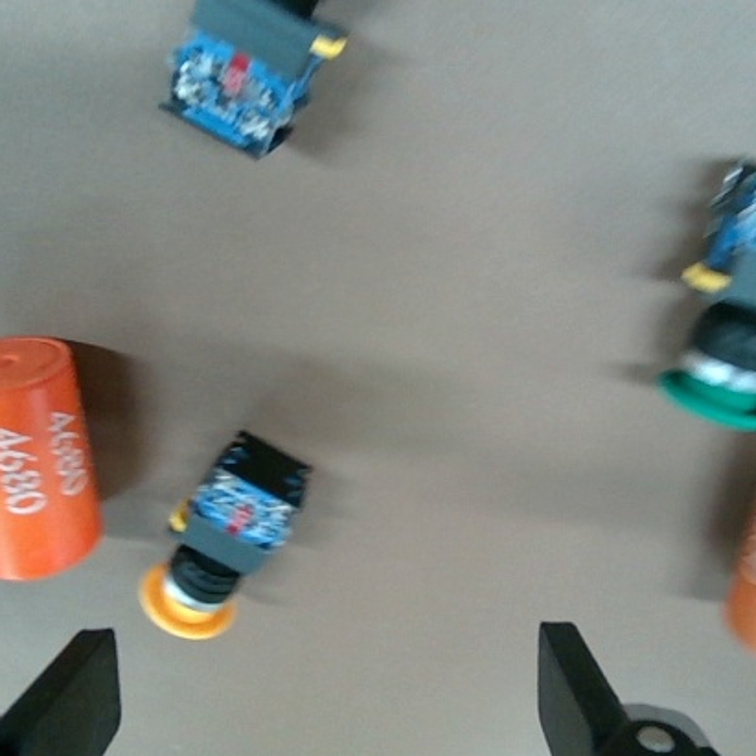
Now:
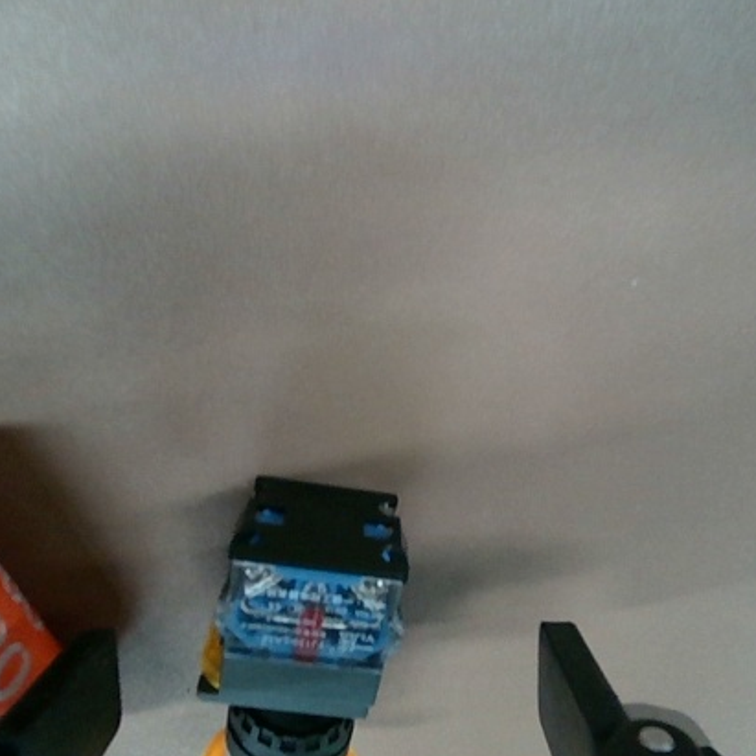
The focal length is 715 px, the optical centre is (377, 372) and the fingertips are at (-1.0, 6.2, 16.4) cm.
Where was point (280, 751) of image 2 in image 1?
[198, 577]
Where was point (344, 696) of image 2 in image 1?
[244, 560]
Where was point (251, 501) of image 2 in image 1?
[234, 441]
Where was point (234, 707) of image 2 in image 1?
[183, 545]
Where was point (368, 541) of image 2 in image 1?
[286, 485]
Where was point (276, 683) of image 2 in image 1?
[211, 539]
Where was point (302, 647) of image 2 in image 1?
[233, 525]
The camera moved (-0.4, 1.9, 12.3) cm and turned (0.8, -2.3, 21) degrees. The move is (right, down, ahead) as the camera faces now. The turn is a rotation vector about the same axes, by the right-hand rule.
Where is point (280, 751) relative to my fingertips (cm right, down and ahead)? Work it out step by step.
In image 1: (198, 577)
Lens distortion: small
With the camera's turn undone = (198, 577) rotated by (-0.8, 2.3, -21) degrees = (313, 632)
Parallax in y = 632 - 751 = -119 px
Pixels from centre = 632 - 372 = 260 px
Depth = (focal length * move down - pixels from centre * move ahead) / parallax = (715 * 1.9 - 260 * 12.3) / (-119) = (1358.5 - 3198) / (-119) = -1839.5 / (-119) = 15.5 cm
Right of the camera = (x - centre x) * depth / focal length = (280 - 377) * 15.5 / 715 = -2.1 cm
Down from the camera = (y - centre y) * depth / focal length = (751 - 372) * 15.5 / 715 = 8.2 cm
Offset = (right, down, depth) - fingertips = (-2.1, 8.2, 15.5) - (-1.0, 6.2, 16.4) = (-1.1, 2.0, -0.9) cm
Between the fingers? no
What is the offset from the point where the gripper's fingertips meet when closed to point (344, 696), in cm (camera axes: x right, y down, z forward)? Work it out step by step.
In image 1: (244, 560)
Lens distortion: small
With the camera's turn undone = (244, 560) rotated by (-0.8, 2.3, -21) degrees = (350, 600)
Parallax in y = 600 - 696 = -96 px
Pixels from centre = 600 - 372 = 228 px
Depth = (focal length * move down - pixels from centre * move ahead) / parallax = (715 * 1.9 - 228 * 12.3) / (-96) = (1358.5 - 2804.4) / (-96) = -1445.9 / (-96) = 15.1 cm
Right of the camera = (x - centre x) * depth / focal length = (344 - 377) * 15.1 / 715 = -0.7 cm
Down from the camera = (y - centre y) * depth / focal length = (696 - 372) * 15.1 / 715 = 6.8 cm
Offset = (right, down, depth) - fingertips = (-0.7, 6.8, 15.1) - (-1.0, 6.2, 16.4) = (0.3, 0.6, -1.3) cm
Between the fingers? yes
